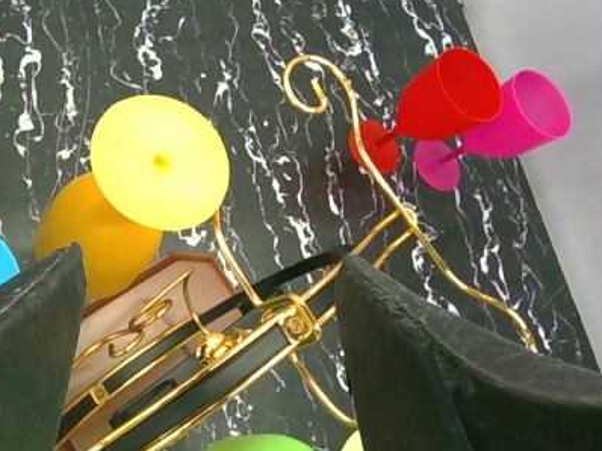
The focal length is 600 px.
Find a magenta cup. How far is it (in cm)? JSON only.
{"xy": [533, 118], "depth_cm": 65.6}
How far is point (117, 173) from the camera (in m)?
0.294
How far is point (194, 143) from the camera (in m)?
0.319
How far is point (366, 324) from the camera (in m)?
0.117
